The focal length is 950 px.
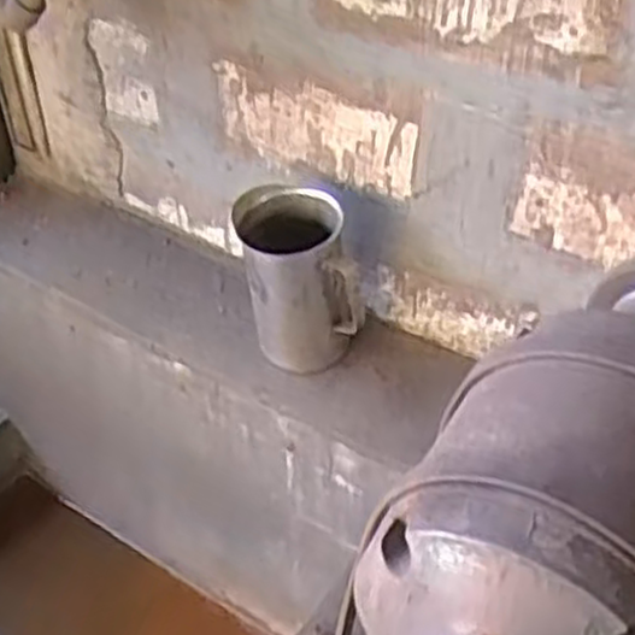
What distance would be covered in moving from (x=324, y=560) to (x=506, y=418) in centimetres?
88.9

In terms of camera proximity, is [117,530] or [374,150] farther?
[117,530]

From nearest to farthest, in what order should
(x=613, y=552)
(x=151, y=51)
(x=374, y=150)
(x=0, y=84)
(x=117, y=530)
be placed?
(x=613, y=552) < (x=374, y=150) < (x=151, y=51) < (x=0, y=84) < (x=117, y=530)

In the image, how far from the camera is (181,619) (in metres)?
1.654

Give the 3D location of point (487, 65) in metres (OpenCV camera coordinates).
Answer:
(0.175, -0.260, 0.972)

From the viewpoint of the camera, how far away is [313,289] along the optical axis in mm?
1127

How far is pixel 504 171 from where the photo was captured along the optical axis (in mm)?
1032

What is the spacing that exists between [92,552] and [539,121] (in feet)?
3.965

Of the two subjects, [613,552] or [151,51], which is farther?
[151,51]

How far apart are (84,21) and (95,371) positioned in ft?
1.691

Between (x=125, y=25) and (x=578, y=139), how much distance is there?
0.658 metres

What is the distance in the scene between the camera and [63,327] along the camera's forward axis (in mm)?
1426

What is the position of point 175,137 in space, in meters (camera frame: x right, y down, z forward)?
(-0.203, -0.256, 1.339)

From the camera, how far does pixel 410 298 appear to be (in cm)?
121.5

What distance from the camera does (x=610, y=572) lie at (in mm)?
381

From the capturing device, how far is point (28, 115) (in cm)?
148.7

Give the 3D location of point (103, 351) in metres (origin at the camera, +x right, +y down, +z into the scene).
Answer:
(-0.315, 0.049, 1.390)

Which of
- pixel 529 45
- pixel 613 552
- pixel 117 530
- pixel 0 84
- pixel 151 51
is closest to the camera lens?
pixel 613 552

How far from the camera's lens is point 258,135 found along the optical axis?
1233 mm

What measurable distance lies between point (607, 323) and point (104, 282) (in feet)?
3.281

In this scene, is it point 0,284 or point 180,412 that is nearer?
point 180,412

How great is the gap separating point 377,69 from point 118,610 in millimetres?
1146

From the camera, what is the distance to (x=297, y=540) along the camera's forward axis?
1.319 meters
